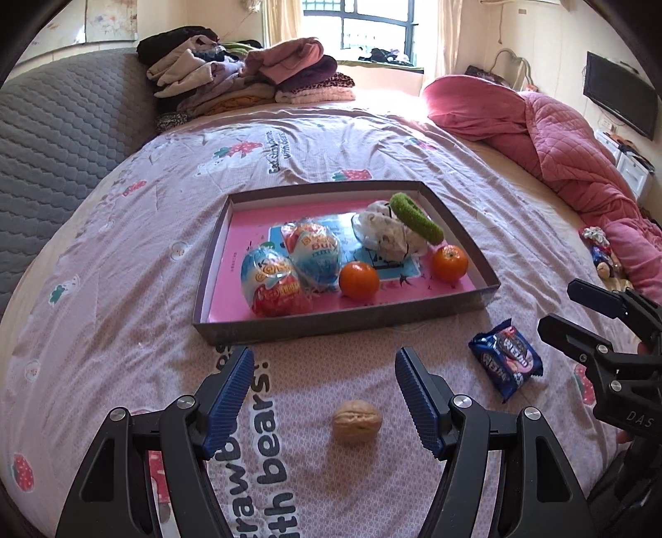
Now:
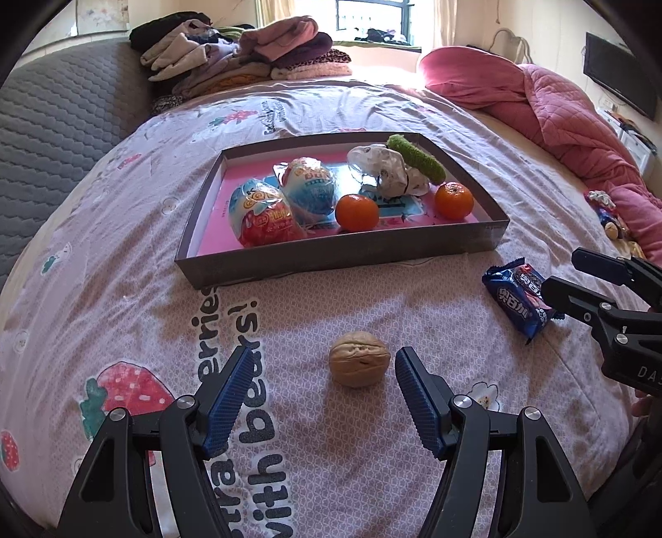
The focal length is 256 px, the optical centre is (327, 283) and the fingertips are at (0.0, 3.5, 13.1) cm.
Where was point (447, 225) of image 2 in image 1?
[441, 296]
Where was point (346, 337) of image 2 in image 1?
[347, 406]
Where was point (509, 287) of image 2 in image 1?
[491, 353]
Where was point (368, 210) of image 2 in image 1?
[369, 280]
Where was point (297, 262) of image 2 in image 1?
[304, 329]
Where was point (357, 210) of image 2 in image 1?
[359, 282]
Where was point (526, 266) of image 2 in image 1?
[511, 329]
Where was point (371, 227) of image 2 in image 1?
[371, 297]
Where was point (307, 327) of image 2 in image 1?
[313, 390]
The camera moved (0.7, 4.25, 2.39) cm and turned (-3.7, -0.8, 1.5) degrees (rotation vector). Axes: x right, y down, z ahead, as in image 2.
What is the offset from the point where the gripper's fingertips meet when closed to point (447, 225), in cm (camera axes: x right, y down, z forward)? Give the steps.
In image 1: (441, 296)
Lens distortion: too large to triangulate
Depth by eye ≈ 18.6 cm
Right of the camera ≈ 9.6 cm
Down from the camera ≈ -4.7 cm
Offset = (right, down, depth) - fingertips = (9.6, -4.7, 18.6) - (0.0, 3.5, 13.1) = (9.6, -8.2, 5.5) cm
If I closed now, would that point be between the fingertips? no
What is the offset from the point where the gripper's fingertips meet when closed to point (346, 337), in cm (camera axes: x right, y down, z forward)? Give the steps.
In image 1: (347, 406)
Lens distortion: too large to triangulate
Depth by eye ≈ 14.0 cm
Right of the camera = (x - centre x) · depth / focal length = (346 - 327) · 14.0 / 256 = 1.0 cm
Down from the camera = (y - centre y) · depth / focal length = (337 - 283) · 14.0 / 256 = 3.0 cm
Offset = (right, down, depth) - fingertips = (1.0, 3.0, 14.0) - (0.0, 3.5, 13.1) = (1.0, -0.5, 0.9) cm
If I closed now, would that point be between the fingertips? maybe
